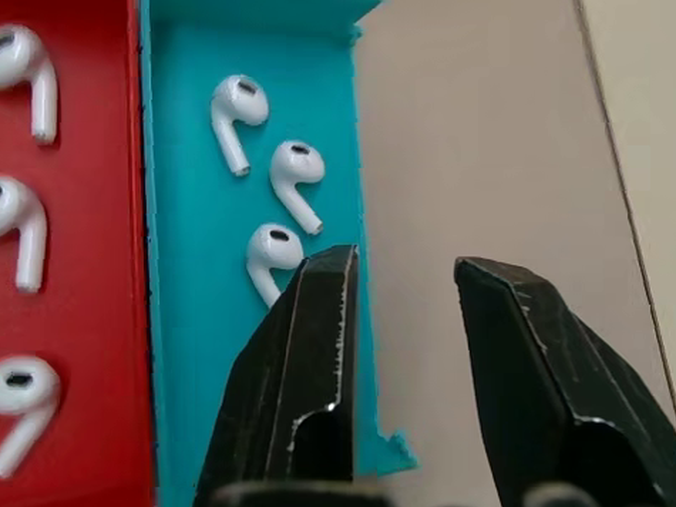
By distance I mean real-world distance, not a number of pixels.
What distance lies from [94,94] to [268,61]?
0.181 ft

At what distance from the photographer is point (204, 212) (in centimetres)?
17.6

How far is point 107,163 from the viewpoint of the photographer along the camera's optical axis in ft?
0.55

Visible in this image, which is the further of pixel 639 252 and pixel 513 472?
pixel 639 252

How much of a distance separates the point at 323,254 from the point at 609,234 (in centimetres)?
19.8

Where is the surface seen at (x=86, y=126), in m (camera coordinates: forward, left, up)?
(0.168, 0.074, 0.038)

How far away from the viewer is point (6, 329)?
0.511 ft

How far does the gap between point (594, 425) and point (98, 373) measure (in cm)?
14.0

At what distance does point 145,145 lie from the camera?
0.14m

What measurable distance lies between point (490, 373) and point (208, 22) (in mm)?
147

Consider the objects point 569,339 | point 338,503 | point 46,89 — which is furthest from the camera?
point 46,89

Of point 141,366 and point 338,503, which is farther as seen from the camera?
point 141,366

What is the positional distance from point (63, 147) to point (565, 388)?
0.505ft

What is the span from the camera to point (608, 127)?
25.3 cm

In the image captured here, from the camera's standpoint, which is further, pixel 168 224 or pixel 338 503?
pixel 168 224

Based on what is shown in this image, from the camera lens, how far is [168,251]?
171 millimetres

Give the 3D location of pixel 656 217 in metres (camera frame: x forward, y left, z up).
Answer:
(0.256, -0.151, 0.017)

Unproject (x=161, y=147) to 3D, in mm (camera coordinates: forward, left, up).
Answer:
(174, 54, 33)

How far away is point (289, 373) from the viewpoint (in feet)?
0.21

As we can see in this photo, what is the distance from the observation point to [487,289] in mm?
84

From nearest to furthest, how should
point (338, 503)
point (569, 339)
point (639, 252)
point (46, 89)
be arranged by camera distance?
1. point (338, 503)
2. point (569, 339)
3. point (46, 89)
4. point (639, 252)

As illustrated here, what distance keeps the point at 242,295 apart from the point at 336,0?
9.8cm

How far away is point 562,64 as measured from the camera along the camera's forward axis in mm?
246
